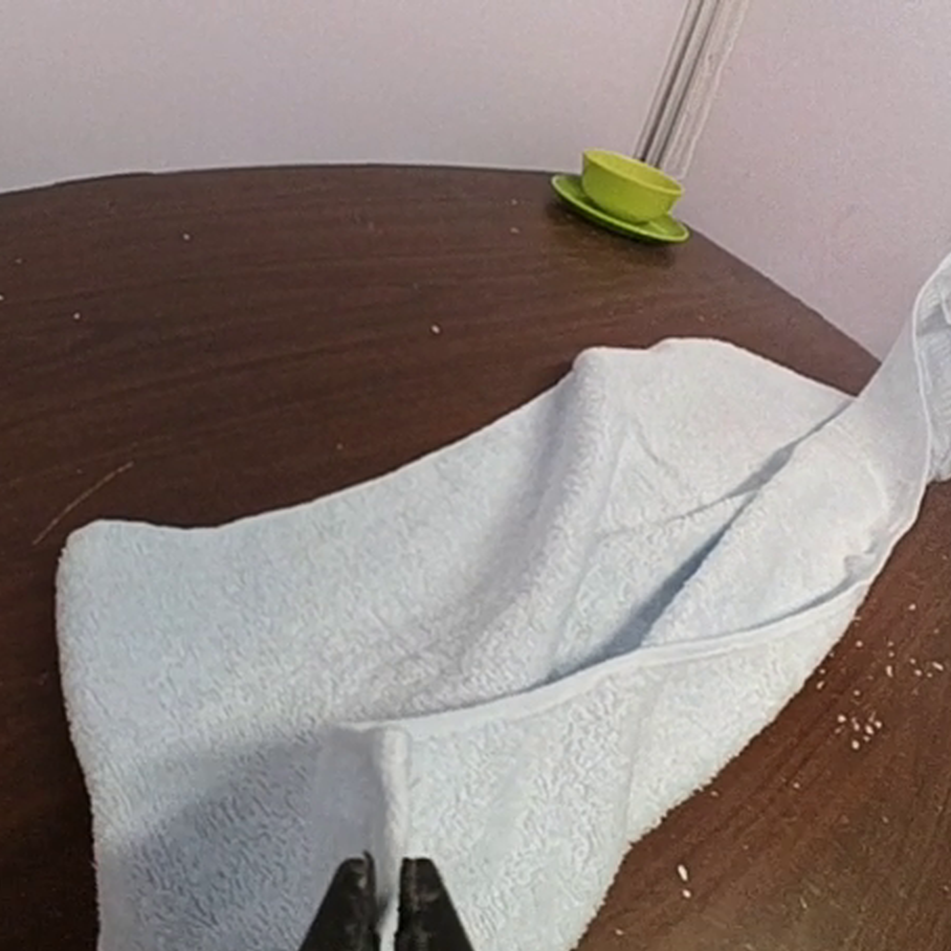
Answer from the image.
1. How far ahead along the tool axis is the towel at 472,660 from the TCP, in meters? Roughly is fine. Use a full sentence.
The forward offset of the towel at 472,660 from the gripper's fingertips along the tool axis is 0.11 m.
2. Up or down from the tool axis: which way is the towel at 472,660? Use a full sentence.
In the end effector's frame, the vertical direction toward the towel at 472,660 is down.
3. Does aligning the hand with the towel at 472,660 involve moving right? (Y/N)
Y
